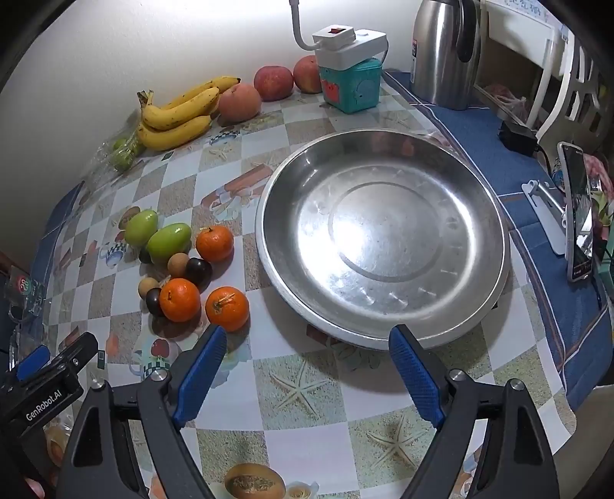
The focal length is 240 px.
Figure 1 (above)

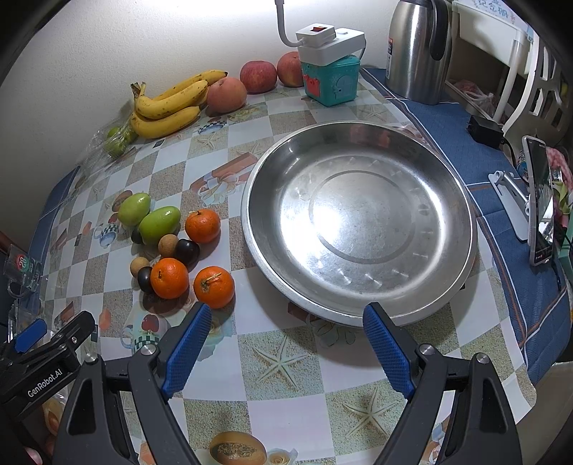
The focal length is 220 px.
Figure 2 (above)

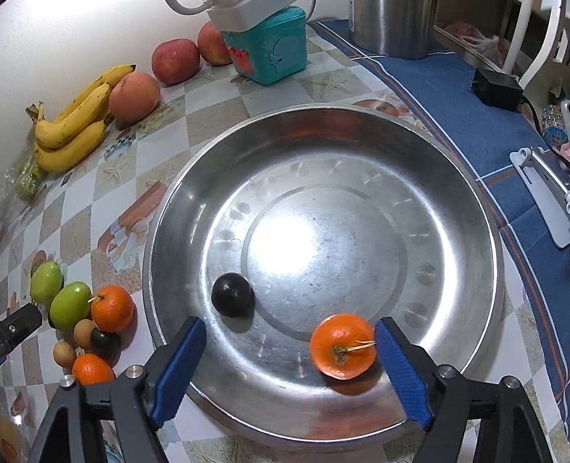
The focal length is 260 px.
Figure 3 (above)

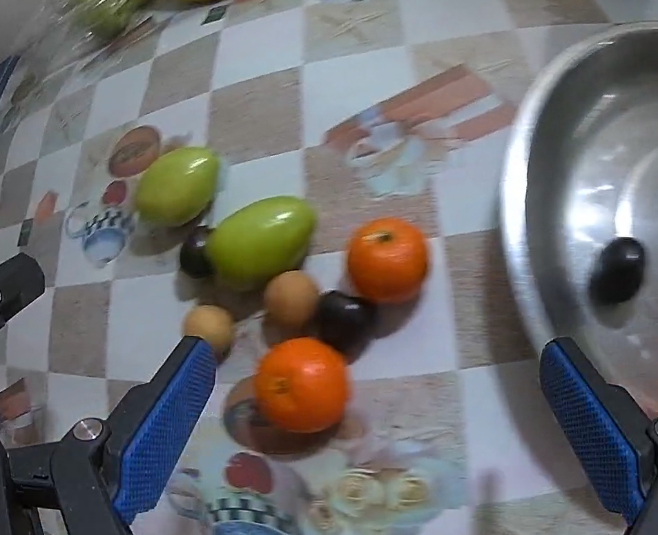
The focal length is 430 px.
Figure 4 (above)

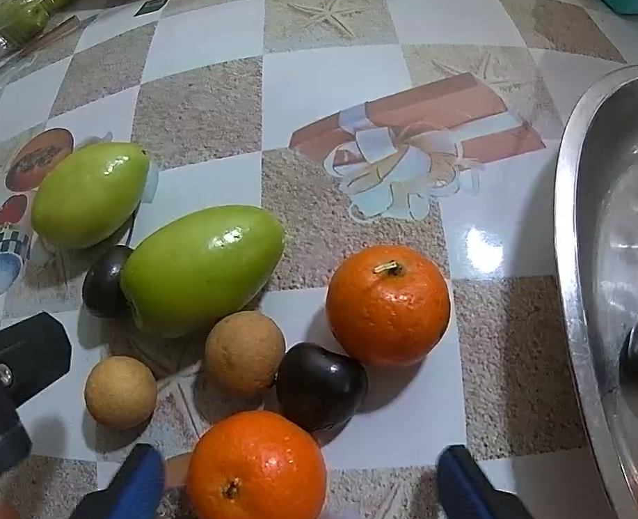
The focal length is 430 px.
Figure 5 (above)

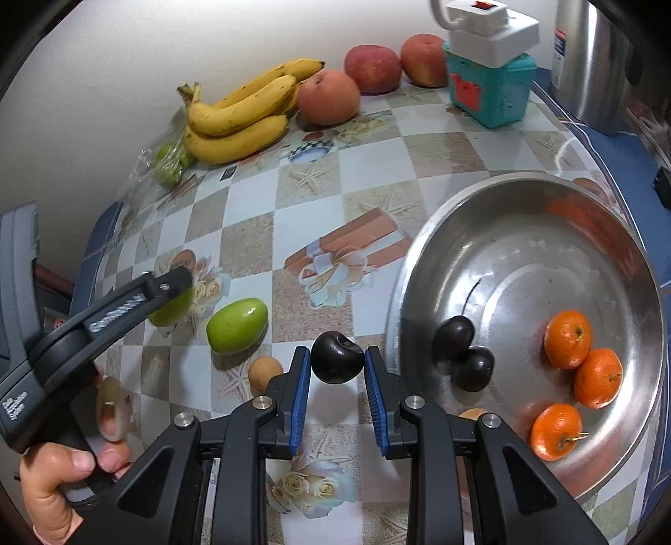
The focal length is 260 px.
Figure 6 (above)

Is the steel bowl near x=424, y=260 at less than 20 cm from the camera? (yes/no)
Yes.
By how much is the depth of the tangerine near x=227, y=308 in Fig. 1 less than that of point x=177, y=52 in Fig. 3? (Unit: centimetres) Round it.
9
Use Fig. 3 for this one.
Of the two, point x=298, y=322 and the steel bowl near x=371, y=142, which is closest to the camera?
point x=298, y=322
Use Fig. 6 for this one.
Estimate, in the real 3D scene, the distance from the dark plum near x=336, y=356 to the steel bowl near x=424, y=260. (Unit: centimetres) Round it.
8
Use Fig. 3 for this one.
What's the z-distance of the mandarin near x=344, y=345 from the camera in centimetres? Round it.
12
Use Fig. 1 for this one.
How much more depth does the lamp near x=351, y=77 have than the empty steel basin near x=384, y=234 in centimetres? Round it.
3
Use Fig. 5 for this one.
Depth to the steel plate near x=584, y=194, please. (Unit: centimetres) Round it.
13
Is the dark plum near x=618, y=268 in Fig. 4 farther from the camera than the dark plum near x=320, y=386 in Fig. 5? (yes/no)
Yes.
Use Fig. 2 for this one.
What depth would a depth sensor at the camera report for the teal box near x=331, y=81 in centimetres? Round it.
26
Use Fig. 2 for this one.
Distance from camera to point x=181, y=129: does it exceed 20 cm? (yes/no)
Yes.
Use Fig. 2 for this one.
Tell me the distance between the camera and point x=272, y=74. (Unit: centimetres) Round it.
32
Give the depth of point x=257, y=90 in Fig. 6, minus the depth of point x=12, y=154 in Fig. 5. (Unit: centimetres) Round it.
4
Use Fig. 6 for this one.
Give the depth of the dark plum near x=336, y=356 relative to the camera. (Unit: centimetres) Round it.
11
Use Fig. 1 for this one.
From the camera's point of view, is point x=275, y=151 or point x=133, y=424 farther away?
point x=275, y=151
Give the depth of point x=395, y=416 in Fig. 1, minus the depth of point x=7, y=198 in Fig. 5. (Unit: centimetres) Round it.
-5
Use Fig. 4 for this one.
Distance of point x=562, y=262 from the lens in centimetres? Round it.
17
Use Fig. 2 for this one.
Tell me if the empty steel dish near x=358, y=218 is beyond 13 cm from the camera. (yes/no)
Yes.
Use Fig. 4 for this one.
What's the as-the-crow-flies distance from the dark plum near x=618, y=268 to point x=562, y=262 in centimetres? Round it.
3
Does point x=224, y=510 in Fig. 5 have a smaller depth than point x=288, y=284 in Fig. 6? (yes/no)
Yes.
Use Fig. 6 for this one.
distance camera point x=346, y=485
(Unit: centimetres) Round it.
14
